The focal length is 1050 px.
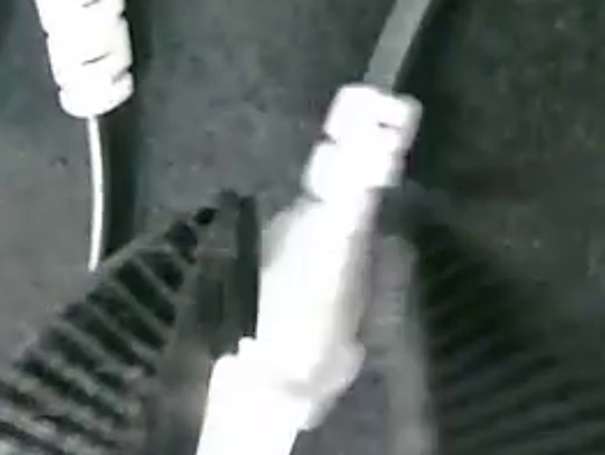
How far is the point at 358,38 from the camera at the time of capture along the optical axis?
126 mm

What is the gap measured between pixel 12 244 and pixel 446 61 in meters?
0.069

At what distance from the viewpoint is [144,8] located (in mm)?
133

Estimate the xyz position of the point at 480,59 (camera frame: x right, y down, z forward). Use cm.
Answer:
(2.1, -2.0, 12.2)

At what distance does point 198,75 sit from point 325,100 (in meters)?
0.017

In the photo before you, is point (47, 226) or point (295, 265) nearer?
point (295, 265)

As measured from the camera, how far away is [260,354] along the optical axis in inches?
5.14

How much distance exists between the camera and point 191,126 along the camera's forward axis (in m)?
0.137

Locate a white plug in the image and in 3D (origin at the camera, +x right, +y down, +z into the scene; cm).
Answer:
(351,135), at (0.5, -1.0, 11.9)

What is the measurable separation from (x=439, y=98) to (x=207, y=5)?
0.031m

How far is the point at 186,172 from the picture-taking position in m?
0.140

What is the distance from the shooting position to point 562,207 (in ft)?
0.415

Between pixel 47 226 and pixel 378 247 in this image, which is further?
pixel 47 226

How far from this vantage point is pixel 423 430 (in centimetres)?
9.6

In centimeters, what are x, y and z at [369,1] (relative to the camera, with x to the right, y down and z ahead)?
(0.8, -2.7, 12.4)

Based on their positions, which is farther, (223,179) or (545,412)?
(223,179)

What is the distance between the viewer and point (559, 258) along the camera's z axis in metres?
0.129
